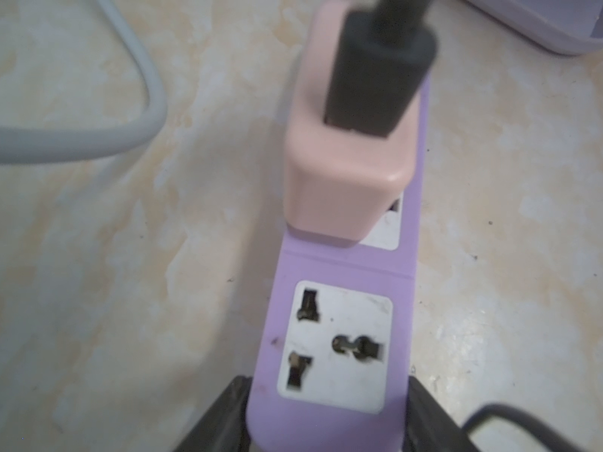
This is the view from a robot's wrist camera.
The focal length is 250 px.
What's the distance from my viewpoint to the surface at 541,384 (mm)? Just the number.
102
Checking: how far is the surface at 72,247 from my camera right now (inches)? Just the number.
4.2
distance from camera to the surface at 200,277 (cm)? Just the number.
10.6
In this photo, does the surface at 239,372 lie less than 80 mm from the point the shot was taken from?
No
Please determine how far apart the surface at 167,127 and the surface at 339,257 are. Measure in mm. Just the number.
102
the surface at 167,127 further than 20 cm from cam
No
